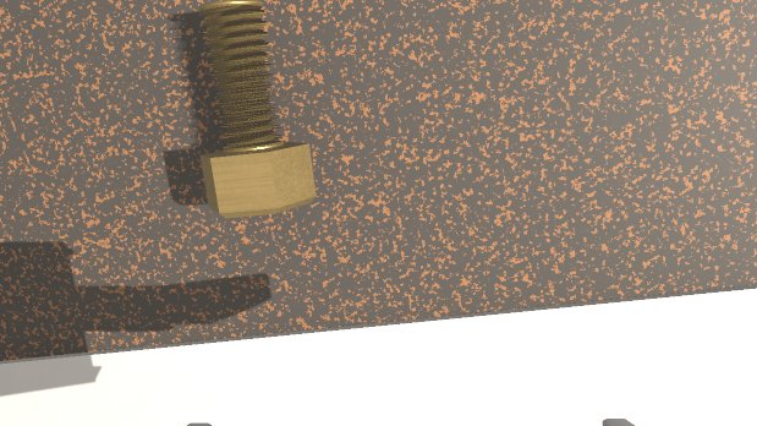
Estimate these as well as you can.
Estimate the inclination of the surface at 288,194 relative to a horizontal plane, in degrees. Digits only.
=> 60
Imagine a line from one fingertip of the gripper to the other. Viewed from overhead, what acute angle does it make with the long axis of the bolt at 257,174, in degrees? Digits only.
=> 85
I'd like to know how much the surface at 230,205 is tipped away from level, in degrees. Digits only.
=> 0
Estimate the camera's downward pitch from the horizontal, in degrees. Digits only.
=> 77
